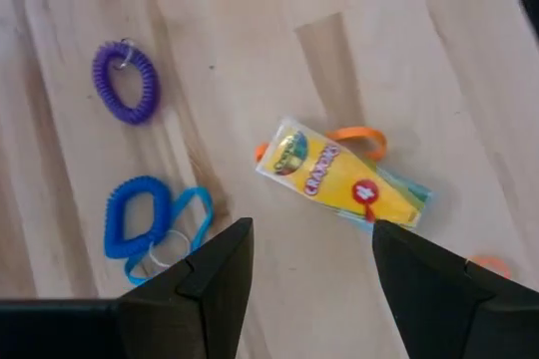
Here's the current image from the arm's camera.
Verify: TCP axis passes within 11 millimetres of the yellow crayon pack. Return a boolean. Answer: False
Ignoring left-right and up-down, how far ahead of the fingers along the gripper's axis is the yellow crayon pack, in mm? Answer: 78 millimetres
